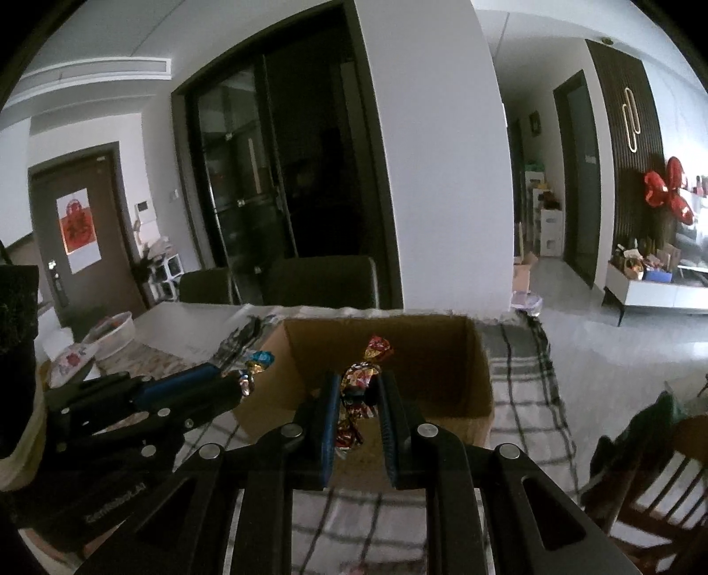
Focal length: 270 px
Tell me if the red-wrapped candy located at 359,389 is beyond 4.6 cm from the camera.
yes
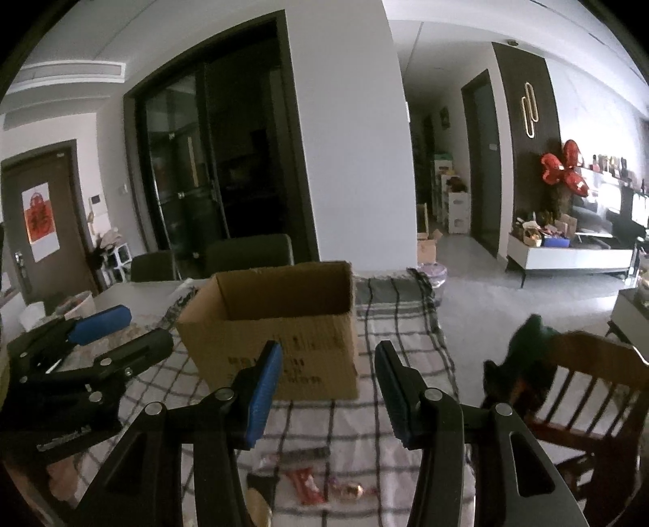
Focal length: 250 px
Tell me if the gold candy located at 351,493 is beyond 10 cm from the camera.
yes
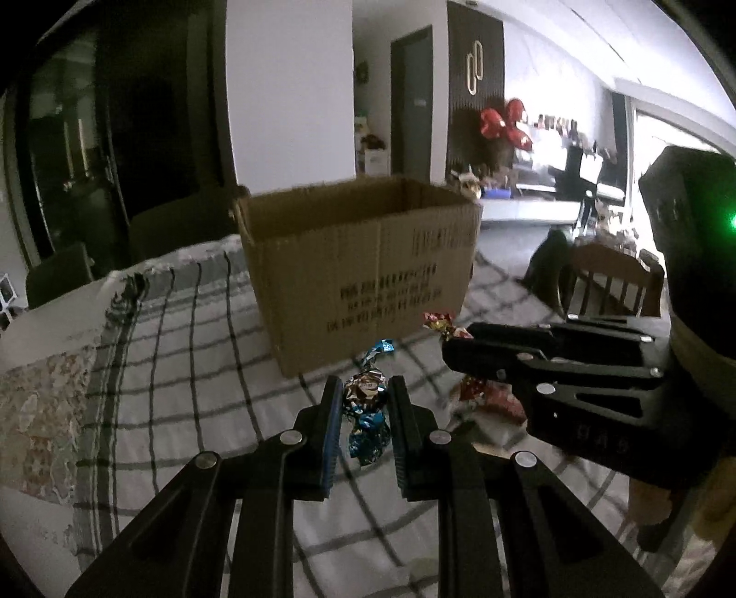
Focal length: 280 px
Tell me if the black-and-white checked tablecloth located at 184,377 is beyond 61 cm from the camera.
no
